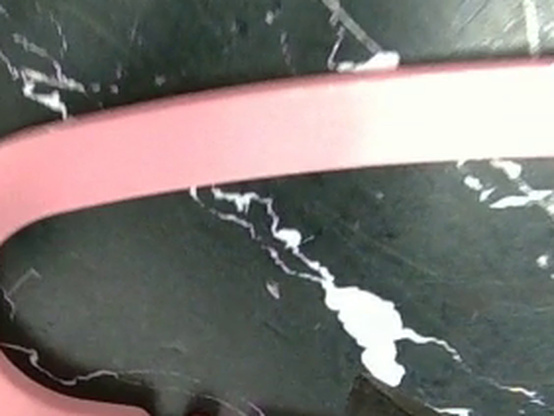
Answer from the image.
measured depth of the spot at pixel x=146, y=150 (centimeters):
13.8
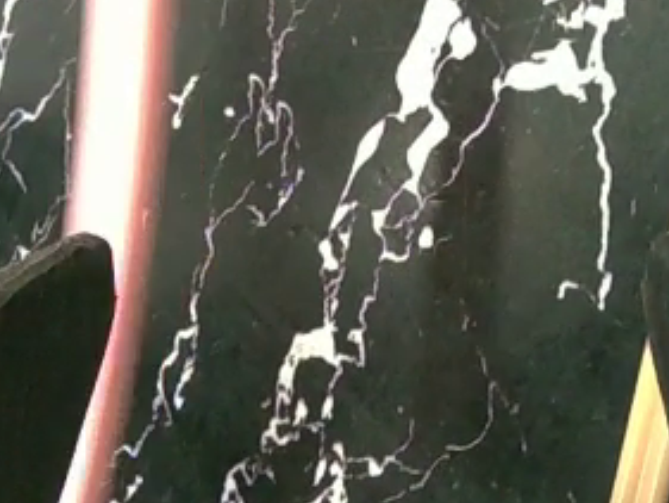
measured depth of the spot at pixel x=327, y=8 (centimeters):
22.4
